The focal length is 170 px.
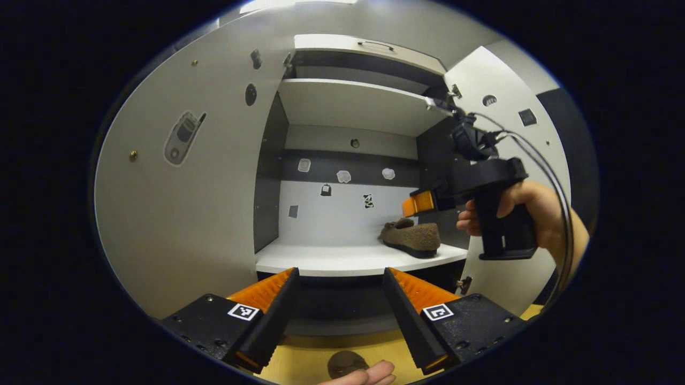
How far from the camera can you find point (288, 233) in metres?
0.503

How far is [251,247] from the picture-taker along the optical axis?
22.9 cm

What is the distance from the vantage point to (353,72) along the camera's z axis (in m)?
0.419

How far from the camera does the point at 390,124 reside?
510 mm

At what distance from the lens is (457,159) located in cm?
37.3

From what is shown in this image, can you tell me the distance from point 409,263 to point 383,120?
18.35 inches

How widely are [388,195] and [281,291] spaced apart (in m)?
0.504

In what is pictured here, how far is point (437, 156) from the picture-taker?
1.530ft

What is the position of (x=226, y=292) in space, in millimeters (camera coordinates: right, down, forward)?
(-131, 125, 130)

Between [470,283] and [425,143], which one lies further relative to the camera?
[425,143]

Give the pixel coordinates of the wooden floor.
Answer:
[304,358]

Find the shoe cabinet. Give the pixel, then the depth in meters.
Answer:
[348, 256], 0.347 meters

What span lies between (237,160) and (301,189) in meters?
0.333

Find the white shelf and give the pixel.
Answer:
(320,259)

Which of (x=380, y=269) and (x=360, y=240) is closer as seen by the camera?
(x=380, y=269)

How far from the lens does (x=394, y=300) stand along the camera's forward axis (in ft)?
0.328

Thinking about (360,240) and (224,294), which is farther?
(360,240)

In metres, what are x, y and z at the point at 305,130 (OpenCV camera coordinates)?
(-0.119, -0.246, 0.521)

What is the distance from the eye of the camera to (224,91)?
110mm

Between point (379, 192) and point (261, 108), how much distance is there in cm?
44.2
